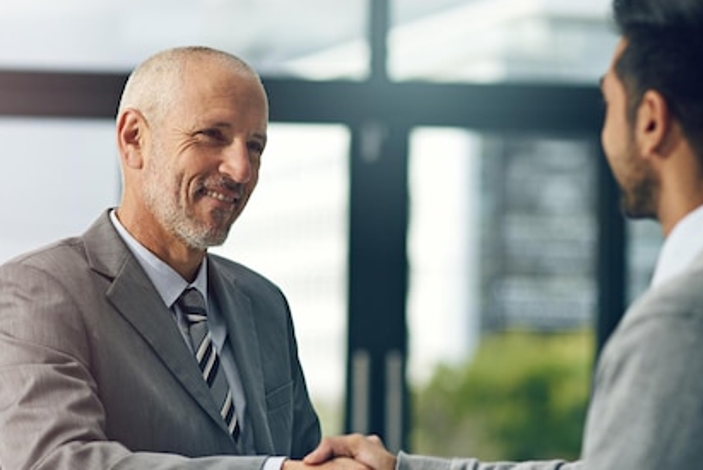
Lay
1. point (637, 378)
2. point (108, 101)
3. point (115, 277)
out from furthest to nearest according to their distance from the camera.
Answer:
point (108, 101)
point (115, 277)
point (637, 378)

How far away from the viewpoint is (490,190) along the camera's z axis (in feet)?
17.2

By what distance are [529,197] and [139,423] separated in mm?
3289

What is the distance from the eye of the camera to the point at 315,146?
5.17m

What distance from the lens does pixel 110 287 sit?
2.19 metres

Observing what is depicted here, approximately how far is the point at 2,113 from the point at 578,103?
6.26 ft

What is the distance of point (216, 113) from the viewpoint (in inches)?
91.8

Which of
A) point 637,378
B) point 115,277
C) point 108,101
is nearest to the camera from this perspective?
point 637,378

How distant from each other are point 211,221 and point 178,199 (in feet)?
0.20

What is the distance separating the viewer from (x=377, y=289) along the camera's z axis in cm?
514

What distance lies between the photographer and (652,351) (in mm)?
1347

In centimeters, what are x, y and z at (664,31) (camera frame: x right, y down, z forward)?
(30, -20, 149)

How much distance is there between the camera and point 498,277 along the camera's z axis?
17.3 ft

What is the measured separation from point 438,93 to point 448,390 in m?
1.00

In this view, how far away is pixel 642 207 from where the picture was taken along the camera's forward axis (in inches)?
61.1

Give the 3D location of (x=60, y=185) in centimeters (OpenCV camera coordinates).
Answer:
(-95, -16, 509)

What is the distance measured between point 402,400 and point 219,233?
2.84 meters

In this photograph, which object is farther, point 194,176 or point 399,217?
point 399,217

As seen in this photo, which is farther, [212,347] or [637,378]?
[212,347]

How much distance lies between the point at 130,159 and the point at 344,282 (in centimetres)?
280

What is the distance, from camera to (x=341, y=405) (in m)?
5.13

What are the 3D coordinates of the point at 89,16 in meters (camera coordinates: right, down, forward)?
(-0.86, -0.72, 5.12)
